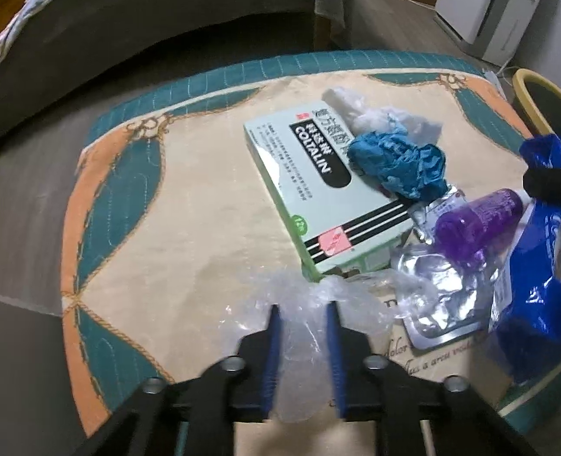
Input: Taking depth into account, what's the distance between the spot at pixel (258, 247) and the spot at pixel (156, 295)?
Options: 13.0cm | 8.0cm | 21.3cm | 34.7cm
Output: 8.0cm
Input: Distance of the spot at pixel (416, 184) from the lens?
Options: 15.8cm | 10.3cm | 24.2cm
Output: 15.8cm
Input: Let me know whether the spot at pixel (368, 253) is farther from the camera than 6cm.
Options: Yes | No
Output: Yes
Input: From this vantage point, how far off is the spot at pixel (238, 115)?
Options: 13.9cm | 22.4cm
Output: 22.4cm
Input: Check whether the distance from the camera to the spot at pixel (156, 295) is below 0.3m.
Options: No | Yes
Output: Yes
